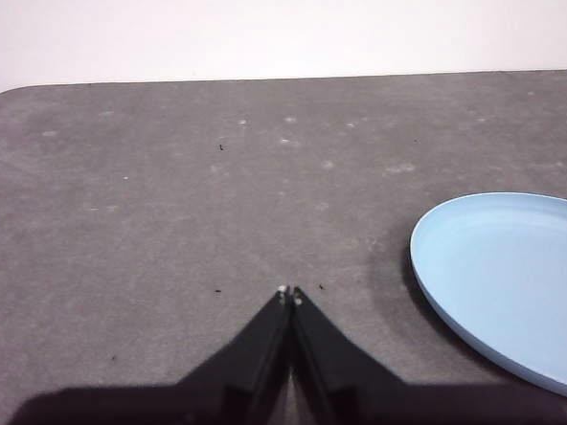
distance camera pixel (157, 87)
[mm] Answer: 681mm.
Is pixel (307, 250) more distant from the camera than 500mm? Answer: No.
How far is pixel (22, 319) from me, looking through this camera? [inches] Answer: 11.0in.
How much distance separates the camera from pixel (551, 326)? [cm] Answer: 26.9cm.
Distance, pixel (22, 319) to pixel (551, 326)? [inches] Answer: 13.1in.
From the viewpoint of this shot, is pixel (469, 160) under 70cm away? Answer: Yes.
